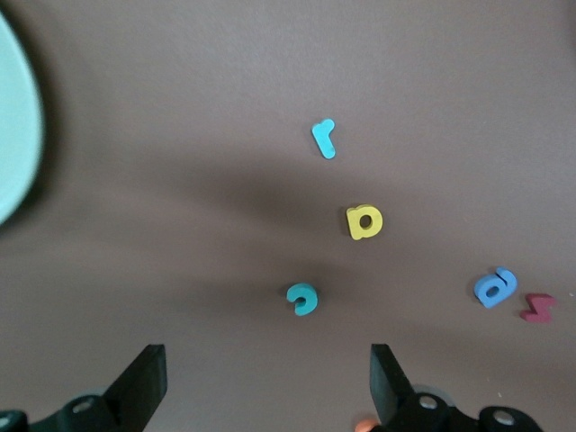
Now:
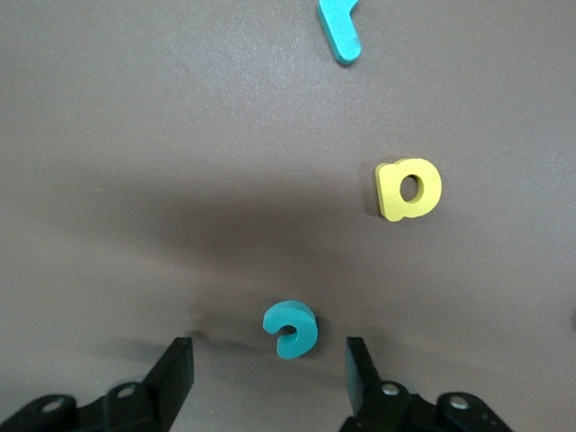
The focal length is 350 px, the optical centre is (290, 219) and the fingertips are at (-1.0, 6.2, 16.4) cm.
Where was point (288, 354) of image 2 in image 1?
[301, 312]
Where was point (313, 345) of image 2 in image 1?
[315, 307]
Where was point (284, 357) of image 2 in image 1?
[299, 314]
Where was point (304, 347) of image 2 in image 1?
[310, 309]
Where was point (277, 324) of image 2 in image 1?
[294, 296]
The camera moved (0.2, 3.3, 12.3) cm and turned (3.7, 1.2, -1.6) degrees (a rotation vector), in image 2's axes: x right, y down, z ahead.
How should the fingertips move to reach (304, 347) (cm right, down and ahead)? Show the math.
Match in image 1: (310, 309)
Lens distortion: small, but the parallax is too slight for a reliable depth
Depth by eye ≈ 15.6 cm
Right of the camera = (x - centre x) · depth / focal length = (304 - 290) · 15.6 / 350 = 0.6 cm
Down from the camera = (y - centre y) · depth / focal length = (347 - 219) · 15.6 / 350 = 5.7 cm
From the fingertips = (right, down, depth) - fingertips = (0.6, 5.7, 15.6) - (-1.0, 6.2, 16.4) = (1.6, -0.5, -0.8) cm
Between the fingers? yes
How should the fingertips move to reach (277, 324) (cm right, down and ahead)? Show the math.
Match in image 1: (294, 296)
Lens distortion: small
Corrected for the turn = (294, 296) rotated by (-3.7, -1.2, 1.6) degrees = (284, 320)
Shift in x = 284 - 277 = 7 px, too small to triangulate
Depth by eye ≈ 15.2 cm
Right of the camera = (x - centre x) · depth / focal length = (277 - 290) · 15.2 / 350 = -0.6 cm
Down from the camera = (y - centre y) · depth / focal length = (324 - 219) · 15.2 / 350 = 4.6 cm
From the fingertips = (right, down, depth) - fingertips = (-0.6, 4.6, 15.2) - (-1.0, 6.2, 16.4) = (0.4, -1.6, -1.2) cm
Between the fingers? maybe
